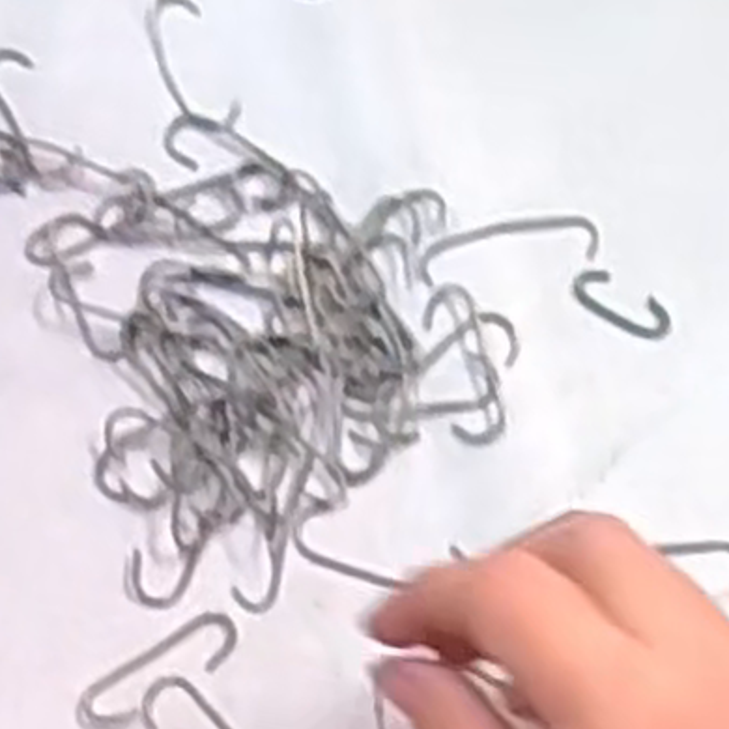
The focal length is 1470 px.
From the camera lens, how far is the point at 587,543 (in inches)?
12.15

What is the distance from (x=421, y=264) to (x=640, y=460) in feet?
0.259

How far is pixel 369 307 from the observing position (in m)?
0.402

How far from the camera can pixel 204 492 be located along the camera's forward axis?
38.2cm

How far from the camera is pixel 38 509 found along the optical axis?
0.381 metres

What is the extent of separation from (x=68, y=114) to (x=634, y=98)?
0.162 meters

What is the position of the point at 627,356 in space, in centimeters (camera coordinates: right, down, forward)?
(7.1, -0.2, 40.2)

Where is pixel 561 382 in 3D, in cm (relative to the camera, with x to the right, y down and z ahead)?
(5.3, 0.5, 39.7)

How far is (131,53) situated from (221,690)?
7.35 inches

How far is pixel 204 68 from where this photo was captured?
43.1 cm

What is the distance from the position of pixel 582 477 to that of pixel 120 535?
12.2 centimetres

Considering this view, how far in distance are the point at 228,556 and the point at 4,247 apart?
0.109m

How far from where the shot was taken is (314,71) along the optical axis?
431 mm

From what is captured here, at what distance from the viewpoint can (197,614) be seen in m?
0.372

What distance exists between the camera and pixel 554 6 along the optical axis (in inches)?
17.40

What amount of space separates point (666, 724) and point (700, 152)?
206 mm

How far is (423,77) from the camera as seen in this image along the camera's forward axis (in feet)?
1.413

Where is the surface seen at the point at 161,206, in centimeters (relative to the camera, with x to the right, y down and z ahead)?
(-5.7, -4.4, 41.3)
